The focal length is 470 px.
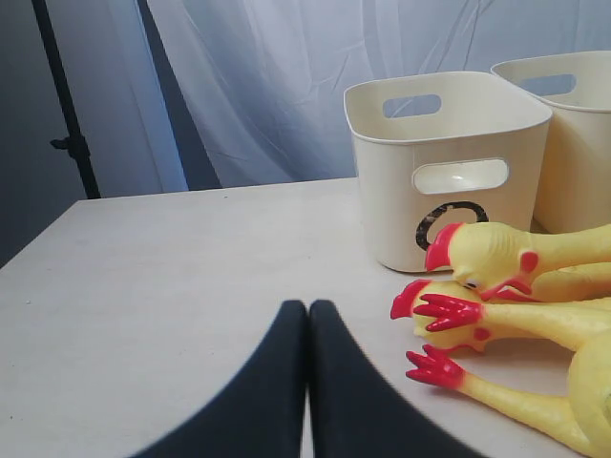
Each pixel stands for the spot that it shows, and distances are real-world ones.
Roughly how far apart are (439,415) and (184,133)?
79.4cm

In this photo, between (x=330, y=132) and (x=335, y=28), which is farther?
(x=330, y=132)

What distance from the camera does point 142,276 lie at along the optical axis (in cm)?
52.6

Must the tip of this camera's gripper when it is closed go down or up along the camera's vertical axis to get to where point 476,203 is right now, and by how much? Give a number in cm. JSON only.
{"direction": "up", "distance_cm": 3.6}

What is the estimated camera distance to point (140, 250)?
0.577 meters

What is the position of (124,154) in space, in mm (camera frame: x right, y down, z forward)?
(-395, -118, 1039)

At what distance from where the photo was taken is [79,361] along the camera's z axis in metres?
0.415

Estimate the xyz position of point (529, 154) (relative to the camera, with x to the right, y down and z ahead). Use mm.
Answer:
(188, -45, 396)

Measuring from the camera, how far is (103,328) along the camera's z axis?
0.452 metres

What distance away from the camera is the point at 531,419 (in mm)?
297

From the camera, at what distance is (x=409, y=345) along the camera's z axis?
384 millimetres

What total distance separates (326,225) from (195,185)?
55.1 cm

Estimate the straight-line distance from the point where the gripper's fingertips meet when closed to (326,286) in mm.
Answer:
351

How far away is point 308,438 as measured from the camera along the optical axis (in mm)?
312

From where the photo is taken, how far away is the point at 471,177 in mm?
623

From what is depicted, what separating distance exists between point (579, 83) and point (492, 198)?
320 mm

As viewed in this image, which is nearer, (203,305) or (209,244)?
(203,305)

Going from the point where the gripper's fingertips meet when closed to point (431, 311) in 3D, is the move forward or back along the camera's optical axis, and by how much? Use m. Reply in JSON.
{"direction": "forward", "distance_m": 0.219}

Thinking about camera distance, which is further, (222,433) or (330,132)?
(330,132)

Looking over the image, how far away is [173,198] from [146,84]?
0.338 metres

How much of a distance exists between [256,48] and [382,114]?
0.295 m

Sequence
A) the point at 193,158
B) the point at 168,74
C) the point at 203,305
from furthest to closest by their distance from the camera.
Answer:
1. the point at 193,158
2. the point at 168,74
3. the point at 203,305

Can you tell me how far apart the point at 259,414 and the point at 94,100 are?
3.394ft

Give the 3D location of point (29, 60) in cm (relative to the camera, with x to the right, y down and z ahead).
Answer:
(-51.9, -27.8, 89.6)

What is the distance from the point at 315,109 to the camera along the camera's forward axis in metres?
0.833

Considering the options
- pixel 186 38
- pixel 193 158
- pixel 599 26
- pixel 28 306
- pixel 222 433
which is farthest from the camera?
pixel 193 158

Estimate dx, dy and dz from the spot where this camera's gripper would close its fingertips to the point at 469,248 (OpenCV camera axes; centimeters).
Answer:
(11.4, -0.3, 21.2)
